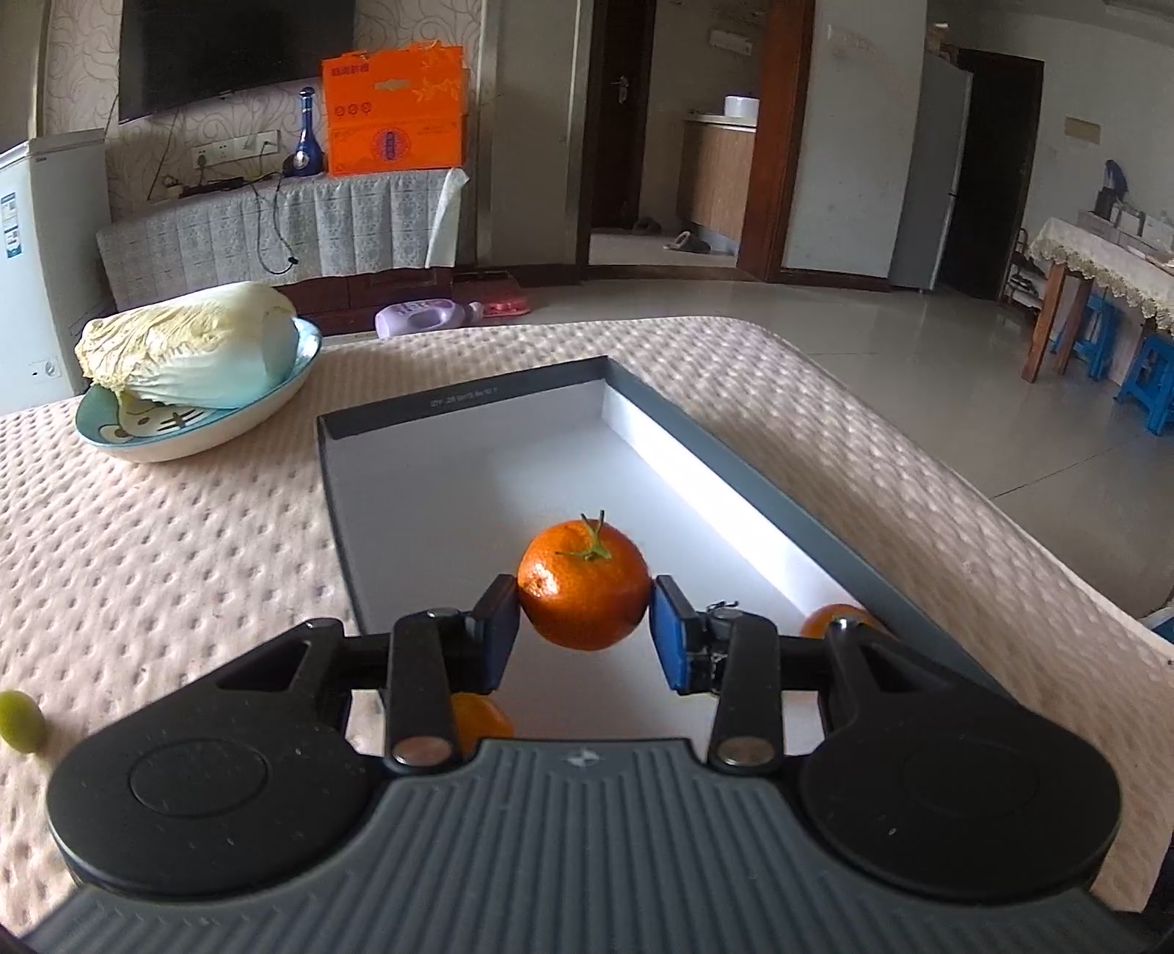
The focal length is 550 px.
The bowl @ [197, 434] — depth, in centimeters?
~25.8 cm
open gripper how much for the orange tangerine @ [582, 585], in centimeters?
~3.4 cm
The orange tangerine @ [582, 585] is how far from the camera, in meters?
~0.134 m
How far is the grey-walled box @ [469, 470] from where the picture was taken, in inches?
~11.3 in
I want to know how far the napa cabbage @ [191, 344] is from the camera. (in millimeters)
~277 mm
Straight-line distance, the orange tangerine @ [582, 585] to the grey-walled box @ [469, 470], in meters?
~0.165 m
